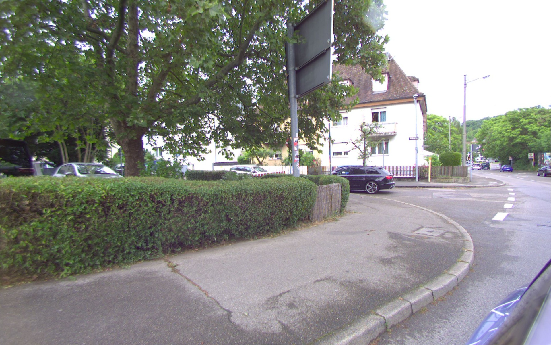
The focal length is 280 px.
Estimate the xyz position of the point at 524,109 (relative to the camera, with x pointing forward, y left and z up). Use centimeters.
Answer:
(5481, -4862, 1113)

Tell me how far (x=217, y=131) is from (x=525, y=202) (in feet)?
40.9

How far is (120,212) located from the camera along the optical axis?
3.58m

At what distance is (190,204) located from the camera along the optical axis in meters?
4.30

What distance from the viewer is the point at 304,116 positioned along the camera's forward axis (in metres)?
10.9

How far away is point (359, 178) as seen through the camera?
1545cm

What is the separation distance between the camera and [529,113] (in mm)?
55573

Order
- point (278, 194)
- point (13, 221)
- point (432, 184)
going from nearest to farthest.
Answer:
point (13, 221) < point (278, 194) < point (432, 184)

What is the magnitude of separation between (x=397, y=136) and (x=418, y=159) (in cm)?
260

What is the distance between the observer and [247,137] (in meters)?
9.08

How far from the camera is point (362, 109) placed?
1053 inches

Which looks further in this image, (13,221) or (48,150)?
(48,150)

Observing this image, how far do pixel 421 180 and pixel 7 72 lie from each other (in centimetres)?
2209

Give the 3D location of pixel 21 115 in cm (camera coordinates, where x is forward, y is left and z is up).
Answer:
(552, 485, 101)

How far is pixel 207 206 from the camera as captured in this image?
443cm

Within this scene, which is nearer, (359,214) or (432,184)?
(359,214)

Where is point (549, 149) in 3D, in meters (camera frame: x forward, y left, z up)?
(49.65, -48.45, 3.22)

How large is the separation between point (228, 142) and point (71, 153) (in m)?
15.1

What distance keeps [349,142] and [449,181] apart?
9.51 m

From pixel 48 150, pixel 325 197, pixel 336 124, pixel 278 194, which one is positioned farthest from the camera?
pixel 336 124

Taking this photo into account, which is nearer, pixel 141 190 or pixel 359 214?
pixel 141 190

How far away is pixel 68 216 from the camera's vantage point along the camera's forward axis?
322cm

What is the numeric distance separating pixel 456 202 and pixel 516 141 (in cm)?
6016
